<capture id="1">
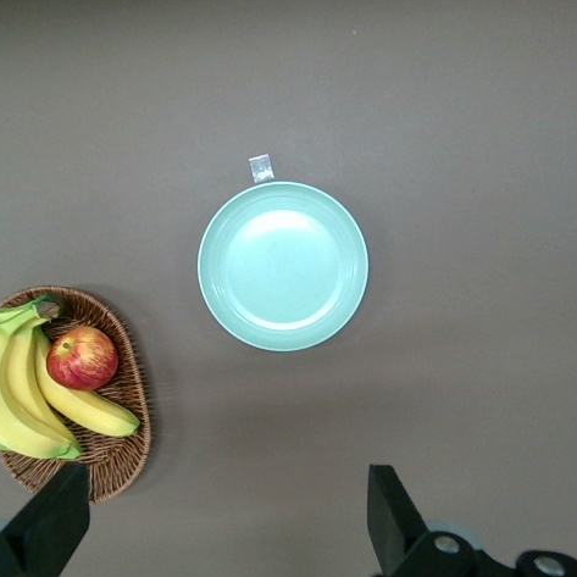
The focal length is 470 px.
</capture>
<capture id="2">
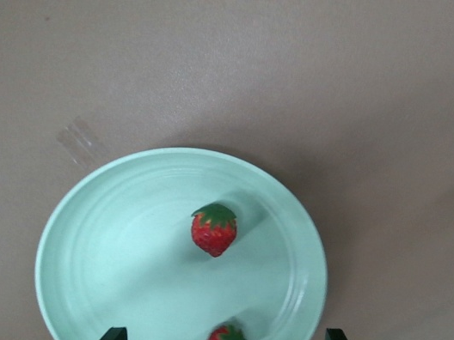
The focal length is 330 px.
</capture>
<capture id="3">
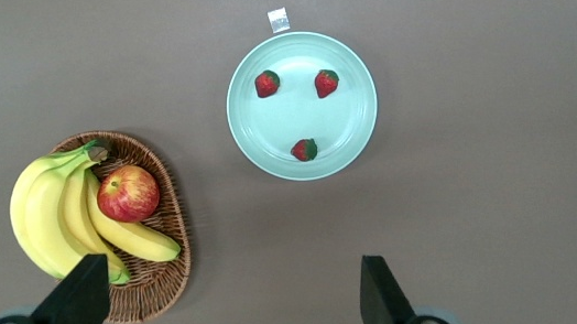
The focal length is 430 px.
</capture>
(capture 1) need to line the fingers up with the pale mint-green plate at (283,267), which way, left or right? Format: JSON {"answer": "right"}
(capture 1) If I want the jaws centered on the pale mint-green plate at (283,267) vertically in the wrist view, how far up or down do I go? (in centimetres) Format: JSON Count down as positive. {"down_cm": -6.0}
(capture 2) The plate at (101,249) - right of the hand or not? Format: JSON {"answer": false}
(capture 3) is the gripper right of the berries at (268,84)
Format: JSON {"answer": false}
